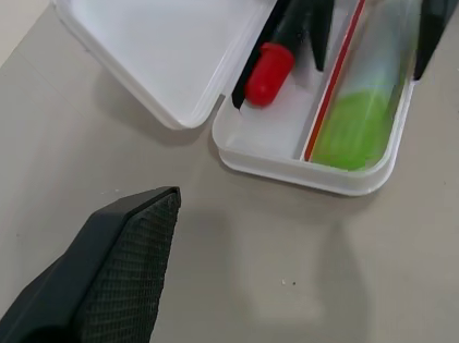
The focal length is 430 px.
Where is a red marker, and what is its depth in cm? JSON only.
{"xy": [272, 74], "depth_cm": 22.8}
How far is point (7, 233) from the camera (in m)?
0.227
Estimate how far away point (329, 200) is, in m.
0.205
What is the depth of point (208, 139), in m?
0.234
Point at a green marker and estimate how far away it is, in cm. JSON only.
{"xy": [366, 97], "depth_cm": 21.0}
